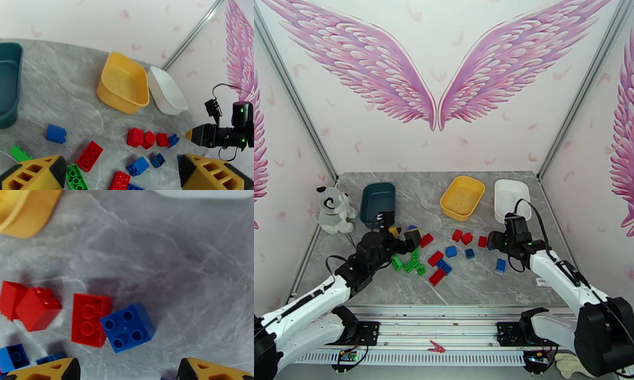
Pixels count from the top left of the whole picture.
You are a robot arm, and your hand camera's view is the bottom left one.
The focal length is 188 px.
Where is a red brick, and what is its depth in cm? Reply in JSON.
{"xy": [90, 319], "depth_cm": 16.8}
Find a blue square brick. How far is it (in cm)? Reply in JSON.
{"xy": [128, 327], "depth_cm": 13.6}
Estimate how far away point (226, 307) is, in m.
0.155
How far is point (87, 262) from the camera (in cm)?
19.6
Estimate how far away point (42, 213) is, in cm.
19.6
